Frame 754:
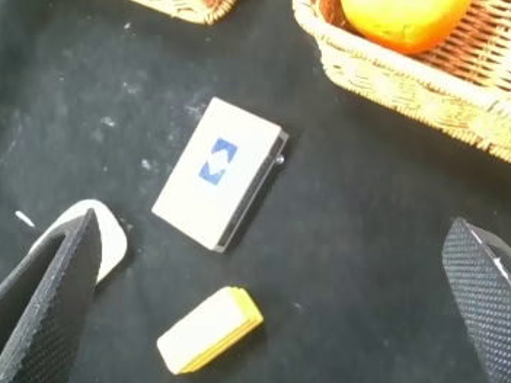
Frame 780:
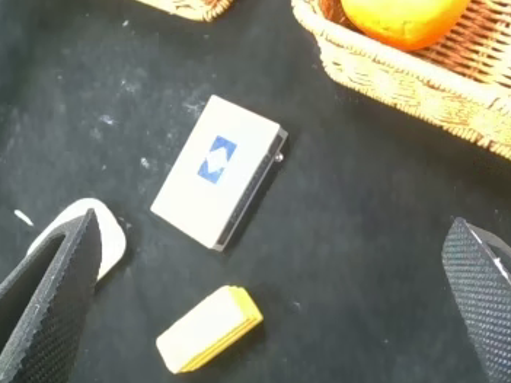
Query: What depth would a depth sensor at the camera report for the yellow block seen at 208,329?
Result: 0.309 m
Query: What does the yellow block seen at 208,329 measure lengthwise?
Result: 0.072 m
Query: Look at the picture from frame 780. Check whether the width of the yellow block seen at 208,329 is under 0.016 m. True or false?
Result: false
